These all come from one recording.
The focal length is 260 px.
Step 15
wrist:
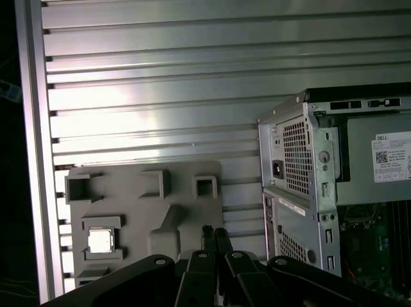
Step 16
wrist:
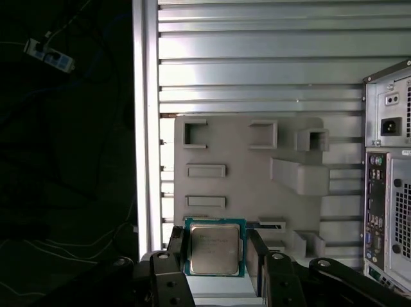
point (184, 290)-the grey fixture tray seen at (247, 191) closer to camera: point (184, 290)
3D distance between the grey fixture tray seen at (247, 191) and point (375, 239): 18 centimeters
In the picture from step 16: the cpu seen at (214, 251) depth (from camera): 15 centimeters
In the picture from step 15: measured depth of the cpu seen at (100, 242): 35 centimeters
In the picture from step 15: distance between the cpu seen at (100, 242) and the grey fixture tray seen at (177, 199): 12 centimeters
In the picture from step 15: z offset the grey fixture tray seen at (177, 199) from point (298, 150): 10 centimeters
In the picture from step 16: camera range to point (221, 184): 38 centimeters
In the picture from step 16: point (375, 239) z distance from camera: 34 centimeters
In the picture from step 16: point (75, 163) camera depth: 123 centimeters
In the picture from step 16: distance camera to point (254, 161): 37 centimeters
